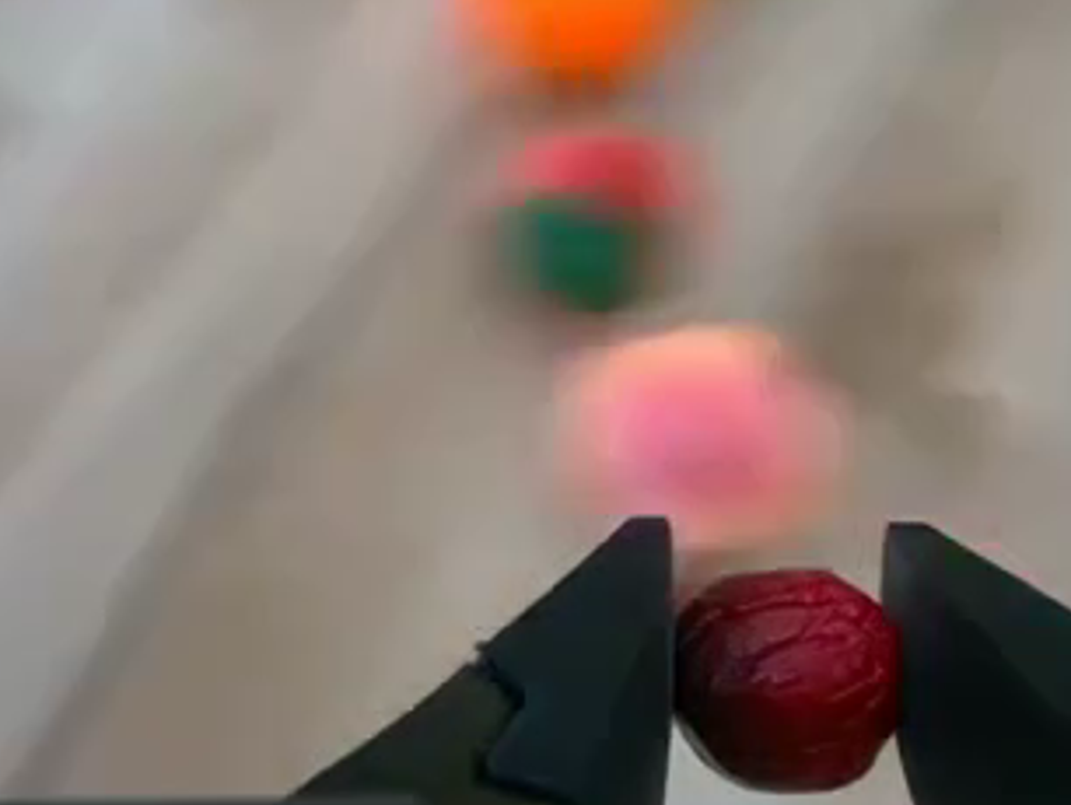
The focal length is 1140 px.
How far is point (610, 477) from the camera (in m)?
0.242
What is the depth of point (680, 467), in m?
0.232
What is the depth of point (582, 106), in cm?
29.2
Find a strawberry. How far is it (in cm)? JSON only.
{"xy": [785, 638], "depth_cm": 9.2}
